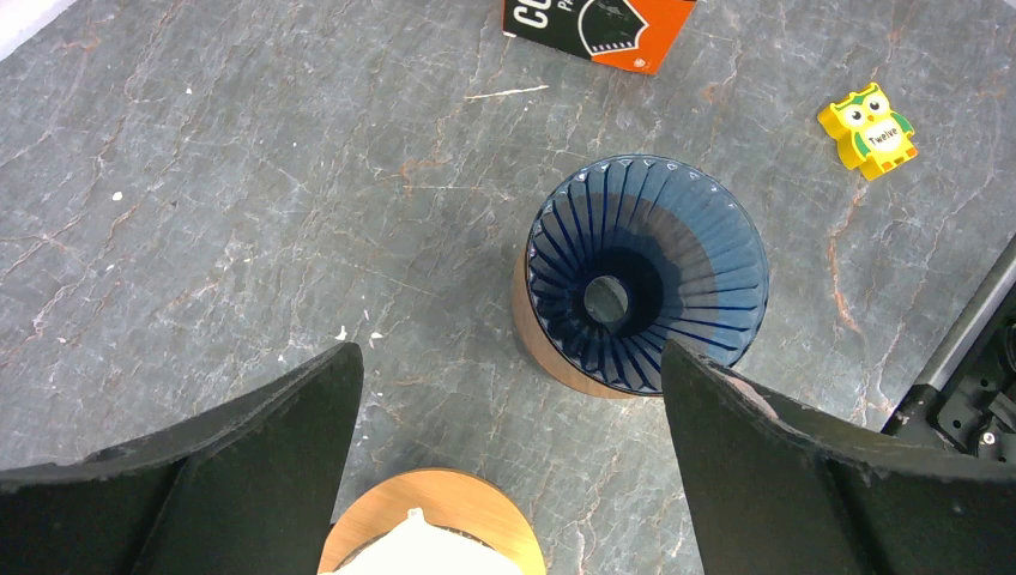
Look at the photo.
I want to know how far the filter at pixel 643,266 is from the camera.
Roughly 25.4 cm.

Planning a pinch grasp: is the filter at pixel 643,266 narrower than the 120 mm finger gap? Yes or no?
Yes.

